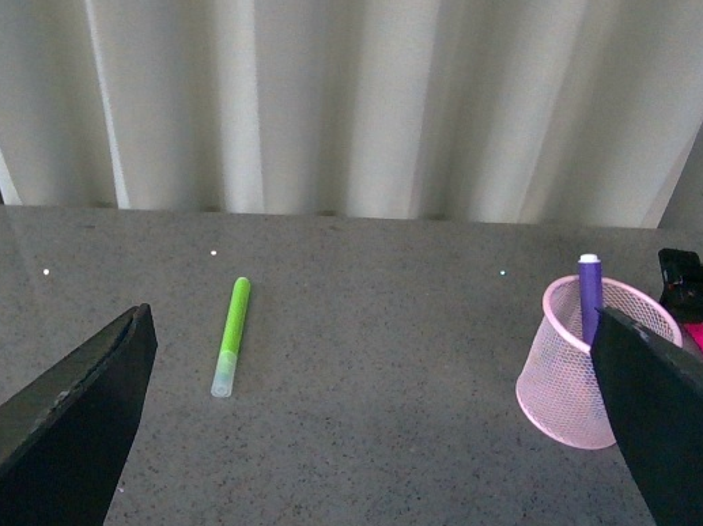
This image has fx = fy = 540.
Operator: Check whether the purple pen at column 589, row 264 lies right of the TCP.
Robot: yes
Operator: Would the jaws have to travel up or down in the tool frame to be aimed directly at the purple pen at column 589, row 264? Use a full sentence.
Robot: To aim directly at the purple pen at column 589, row 264, the end effector must shift, in its own frame, down.
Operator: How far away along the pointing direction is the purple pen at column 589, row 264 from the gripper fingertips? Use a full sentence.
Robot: Along the gripper's pointing direction, the purple pen at column 589, row 264 lies ahead of the fingertips by 251 millimeters.
